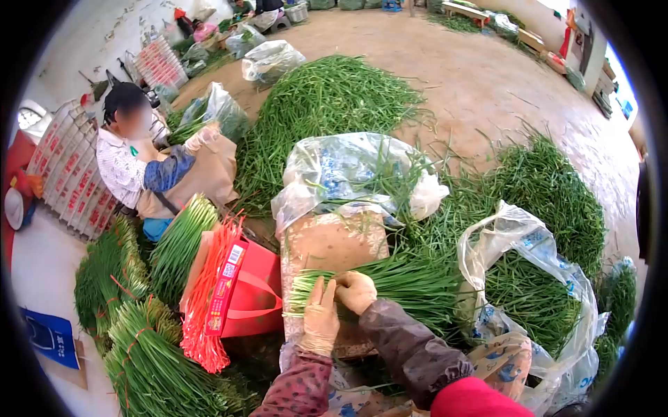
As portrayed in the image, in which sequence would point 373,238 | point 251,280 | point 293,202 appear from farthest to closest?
point 293,202 → point 373,238 → point 251,280

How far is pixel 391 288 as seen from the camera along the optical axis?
47.1 centimetres

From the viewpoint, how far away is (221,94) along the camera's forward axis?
1.075 m

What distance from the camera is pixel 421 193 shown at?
652 millimetres

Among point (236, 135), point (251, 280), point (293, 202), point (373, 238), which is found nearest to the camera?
point (251, 280)

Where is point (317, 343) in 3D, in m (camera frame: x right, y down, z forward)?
(-0.020, 0.255, 0.353)

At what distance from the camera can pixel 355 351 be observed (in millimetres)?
476

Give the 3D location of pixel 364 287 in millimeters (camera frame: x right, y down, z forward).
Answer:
(76, 161, 424)

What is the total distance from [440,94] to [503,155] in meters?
0.610

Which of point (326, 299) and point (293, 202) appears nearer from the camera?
point (326, 299)

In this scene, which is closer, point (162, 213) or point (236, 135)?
point (162, 213)

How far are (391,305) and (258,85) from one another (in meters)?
2.052

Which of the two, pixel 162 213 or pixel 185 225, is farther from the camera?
pixel 162 213

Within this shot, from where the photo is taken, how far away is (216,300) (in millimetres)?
441

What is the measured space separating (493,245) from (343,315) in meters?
0.467

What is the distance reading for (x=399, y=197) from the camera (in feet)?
2.312

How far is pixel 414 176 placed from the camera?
70.8cm

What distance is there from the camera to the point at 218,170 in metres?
0.953

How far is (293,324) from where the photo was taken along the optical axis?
21.12 inches

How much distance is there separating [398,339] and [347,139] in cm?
70.7

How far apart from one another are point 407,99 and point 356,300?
1261 mm

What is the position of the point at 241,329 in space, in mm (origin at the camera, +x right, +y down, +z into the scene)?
(-246, 338, 505)

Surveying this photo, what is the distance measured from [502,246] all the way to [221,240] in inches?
31.51
